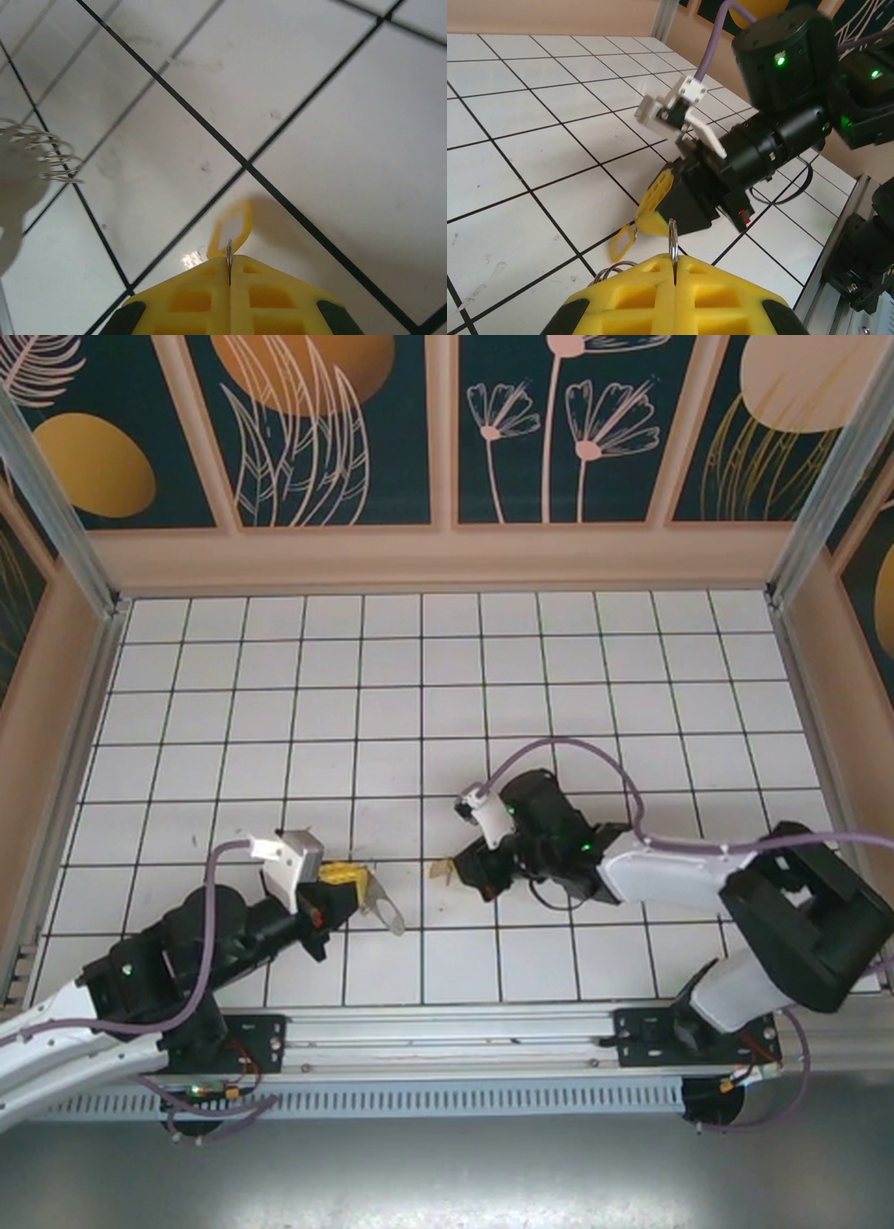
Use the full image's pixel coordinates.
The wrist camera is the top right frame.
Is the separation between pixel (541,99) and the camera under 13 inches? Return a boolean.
false
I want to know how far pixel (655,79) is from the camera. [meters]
Roughly 0.646 meters.
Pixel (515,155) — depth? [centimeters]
I'd estimate 35.0 centimeters.
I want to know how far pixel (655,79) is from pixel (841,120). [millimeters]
It comes to 481 millimeters.
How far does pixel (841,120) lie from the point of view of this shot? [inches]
Around 9.2 inches.
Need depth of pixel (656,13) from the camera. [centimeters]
The depth is 86.8 centimeters.
